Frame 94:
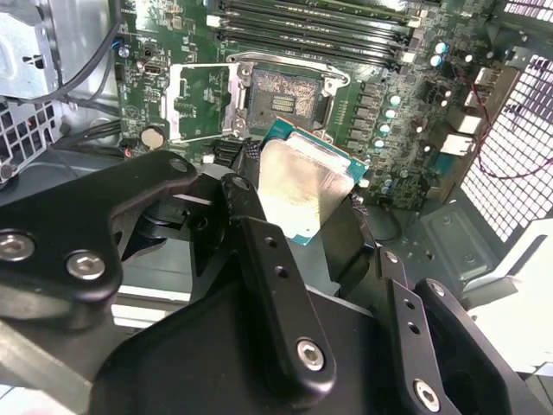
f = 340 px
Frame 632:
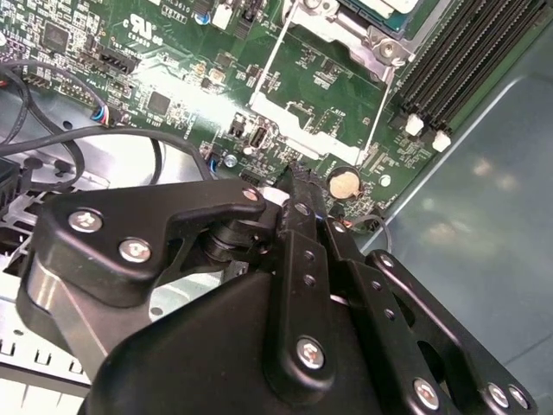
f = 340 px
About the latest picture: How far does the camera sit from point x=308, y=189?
5.7 in.
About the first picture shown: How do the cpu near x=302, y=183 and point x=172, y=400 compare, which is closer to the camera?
Point x=172, y=400.
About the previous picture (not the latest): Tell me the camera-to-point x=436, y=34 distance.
10.3 in.
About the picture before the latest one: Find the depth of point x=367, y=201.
14.0 in.
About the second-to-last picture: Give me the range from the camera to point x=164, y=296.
8.7 in.
